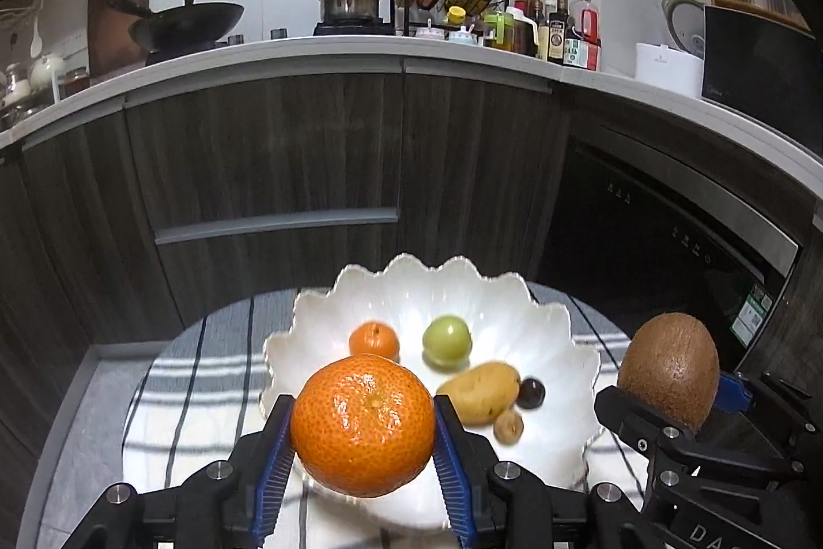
Operator: Judging by the image, how wide do you think the green round fruit is?
Robot: 45 mm
Operator: Could you work out the distance between the kiwi at (665, 365) and the white scalloped bowl at (518, 331)?
Robot: 238 mm
